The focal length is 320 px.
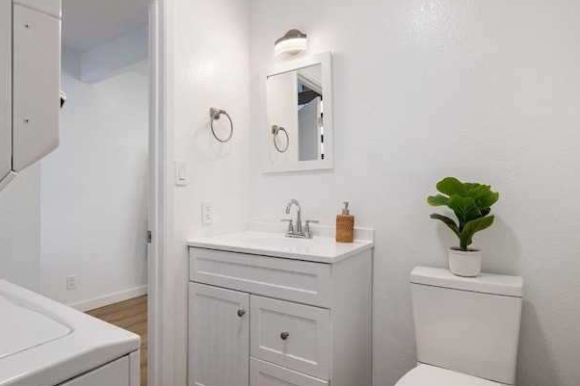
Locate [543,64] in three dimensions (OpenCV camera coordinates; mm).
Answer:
(1027, -518, 1307)

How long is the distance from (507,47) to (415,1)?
19.1 inches

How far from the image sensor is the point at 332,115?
177 centimetres

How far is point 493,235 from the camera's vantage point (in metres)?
1.38

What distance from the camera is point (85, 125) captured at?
3020mm

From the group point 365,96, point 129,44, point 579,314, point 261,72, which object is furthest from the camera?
point 129,44

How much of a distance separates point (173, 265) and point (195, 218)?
254 mm

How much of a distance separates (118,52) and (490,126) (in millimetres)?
2936

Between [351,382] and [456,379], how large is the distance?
443 mm

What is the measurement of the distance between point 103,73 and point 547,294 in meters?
3.50

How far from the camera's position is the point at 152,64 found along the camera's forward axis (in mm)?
1541

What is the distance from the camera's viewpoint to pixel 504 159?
4.49ft

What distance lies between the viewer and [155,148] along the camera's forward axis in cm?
153

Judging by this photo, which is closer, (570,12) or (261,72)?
(570,12)

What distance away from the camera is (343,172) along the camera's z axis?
1.73m

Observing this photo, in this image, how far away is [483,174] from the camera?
1408 millimetres

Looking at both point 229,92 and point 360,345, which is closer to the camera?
point 360,345

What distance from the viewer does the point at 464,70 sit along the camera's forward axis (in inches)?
57.3

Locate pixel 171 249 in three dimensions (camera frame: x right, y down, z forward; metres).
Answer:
(-0.57, 0.27, 1.53)

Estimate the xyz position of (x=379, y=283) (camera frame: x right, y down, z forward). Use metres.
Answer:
(0.45, 0.45, 1.60)

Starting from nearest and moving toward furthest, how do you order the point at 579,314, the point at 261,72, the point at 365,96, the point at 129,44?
1. the point at 579,314
2. the point at 365,96
3. the point at 261,72
4. the point at 129,44

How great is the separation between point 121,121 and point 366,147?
2.75m

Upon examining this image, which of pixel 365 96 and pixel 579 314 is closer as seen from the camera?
pixel 579 314
